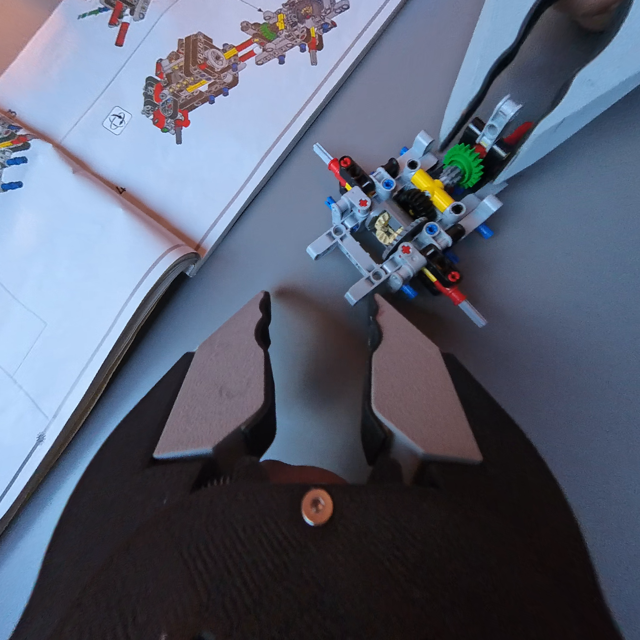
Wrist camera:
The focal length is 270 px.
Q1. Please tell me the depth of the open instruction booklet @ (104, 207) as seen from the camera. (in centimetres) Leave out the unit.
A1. 15.0

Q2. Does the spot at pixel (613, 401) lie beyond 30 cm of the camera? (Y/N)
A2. N

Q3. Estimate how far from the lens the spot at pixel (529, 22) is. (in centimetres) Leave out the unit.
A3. 11.3

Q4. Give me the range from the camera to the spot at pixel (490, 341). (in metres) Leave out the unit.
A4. 0.147

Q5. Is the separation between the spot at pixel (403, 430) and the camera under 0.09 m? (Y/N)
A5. Y

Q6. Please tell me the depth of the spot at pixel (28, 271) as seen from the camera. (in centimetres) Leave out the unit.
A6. 15.4

